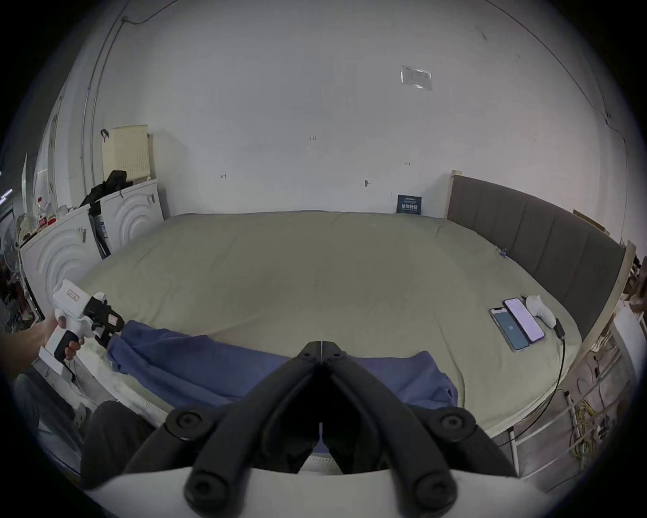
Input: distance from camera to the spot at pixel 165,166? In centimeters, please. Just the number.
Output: 107.5
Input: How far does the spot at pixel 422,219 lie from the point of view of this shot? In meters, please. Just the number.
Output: 1.029
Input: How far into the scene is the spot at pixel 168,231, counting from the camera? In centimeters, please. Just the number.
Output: 84.5
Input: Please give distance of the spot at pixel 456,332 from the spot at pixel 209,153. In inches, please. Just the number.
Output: 62.2
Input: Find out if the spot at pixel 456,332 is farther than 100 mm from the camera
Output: yes
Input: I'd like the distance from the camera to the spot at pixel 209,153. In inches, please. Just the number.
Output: 41.4
